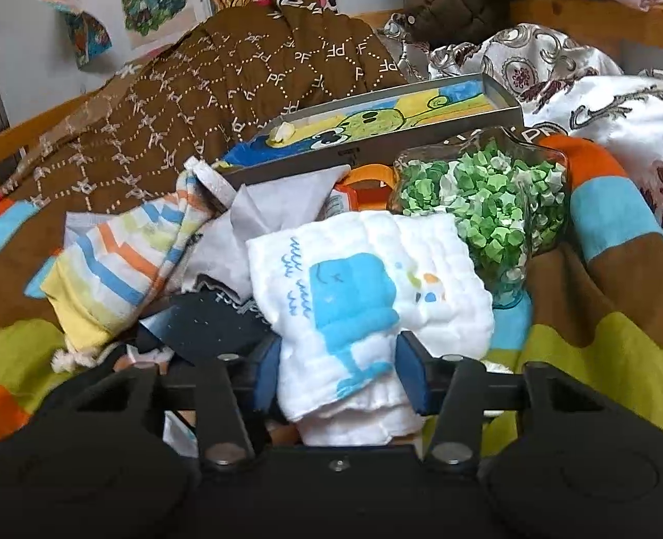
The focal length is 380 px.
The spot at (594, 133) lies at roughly 27.9 centimeters from the camera.
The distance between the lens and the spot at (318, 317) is 13.4 centimeters.
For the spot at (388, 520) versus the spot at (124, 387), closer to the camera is the spot at (388, 520).
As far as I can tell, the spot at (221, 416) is 6.8 centimeters from the camera.
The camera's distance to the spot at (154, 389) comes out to 7.9 centimeters.
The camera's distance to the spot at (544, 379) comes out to 8.0 centimeters.
